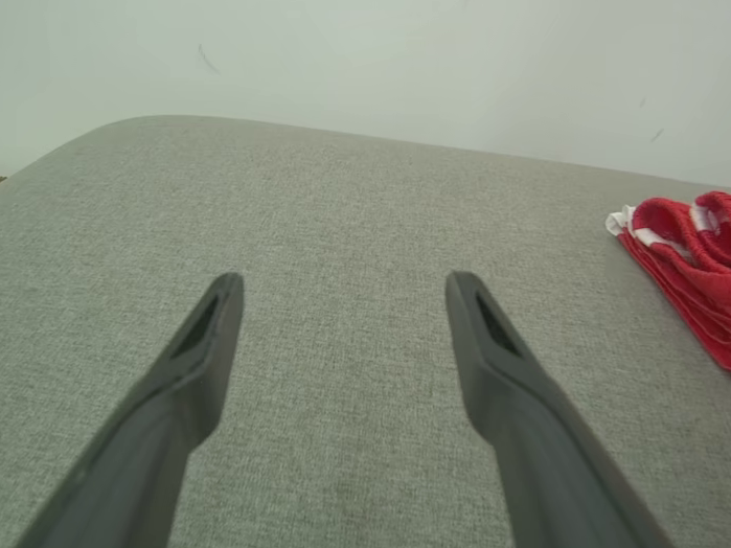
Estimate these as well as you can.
camera depth of pixel (205, 22) ... 22.6 in
camera depth of pixel (493, 488) ... 7.6 in
camera depth of pixel (326, 209) ... 12.9 in
camera depth of pixel (295, 537) ... 6.8 in
camera depth of pixel (191, 90) ... 24.4 in
camera depth of pixel (432, 491) ... 7.5 in
pixel (482, 235) distance from viewpoint ... 12.5 in
